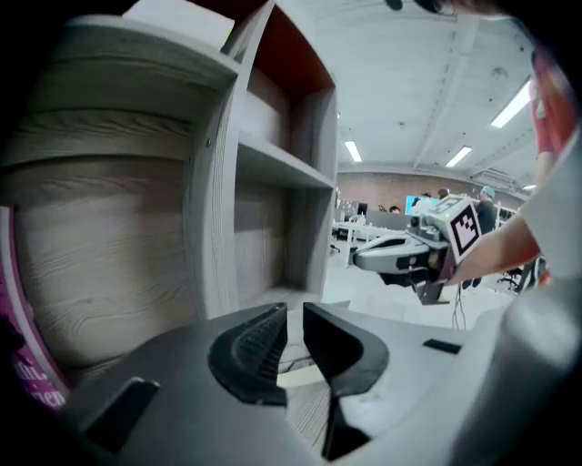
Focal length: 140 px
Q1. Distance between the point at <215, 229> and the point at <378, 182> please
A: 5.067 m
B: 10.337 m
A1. A

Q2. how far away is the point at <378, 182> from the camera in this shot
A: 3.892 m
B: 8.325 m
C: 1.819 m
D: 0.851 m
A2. A

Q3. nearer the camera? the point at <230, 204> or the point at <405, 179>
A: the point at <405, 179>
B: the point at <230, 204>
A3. B

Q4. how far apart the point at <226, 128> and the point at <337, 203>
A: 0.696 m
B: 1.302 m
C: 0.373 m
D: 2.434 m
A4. D

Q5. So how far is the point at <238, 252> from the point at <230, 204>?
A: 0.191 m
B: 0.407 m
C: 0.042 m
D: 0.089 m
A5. A

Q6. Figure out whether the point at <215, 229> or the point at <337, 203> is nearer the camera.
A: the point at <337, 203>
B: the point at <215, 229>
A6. B

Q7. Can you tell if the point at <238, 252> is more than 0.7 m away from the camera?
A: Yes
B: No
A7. B

